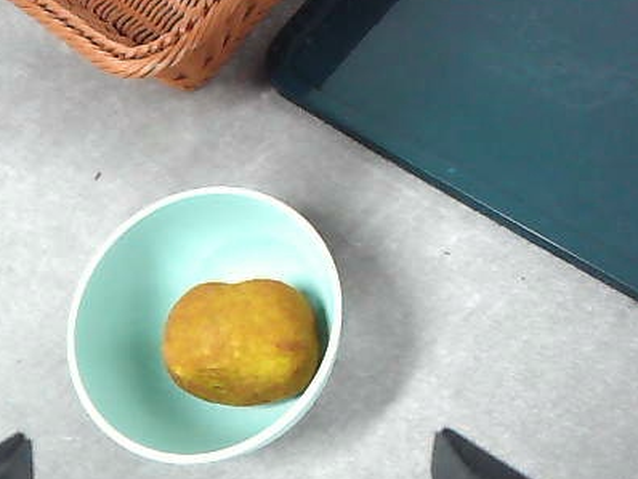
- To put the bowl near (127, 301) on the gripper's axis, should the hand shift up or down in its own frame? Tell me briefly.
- Shift down.
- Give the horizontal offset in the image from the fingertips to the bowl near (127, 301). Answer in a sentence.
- Centering the tool tip on the bowl near (127, 301) calls for a sideways translation of 5.0 cm left.
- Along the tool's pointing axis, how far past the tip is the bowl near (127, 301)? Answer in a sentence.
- For the fingertips to be even with the bowl near (127, 301), the arm must advance 21.2 cm.
